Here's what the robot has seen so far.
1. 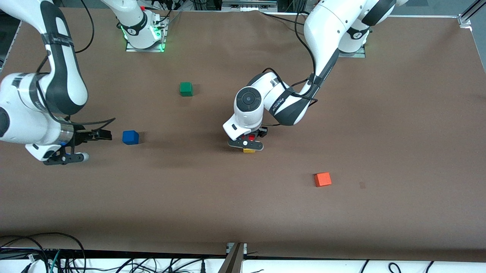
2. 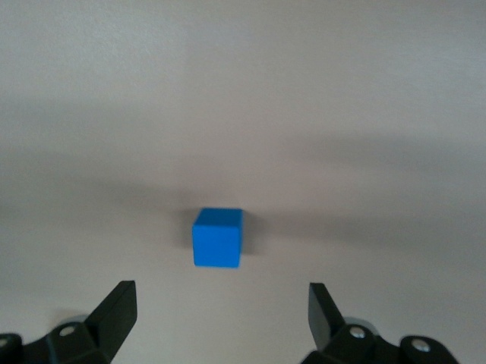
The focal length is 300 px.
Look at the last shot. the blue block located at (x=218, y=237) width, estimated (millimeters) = 51
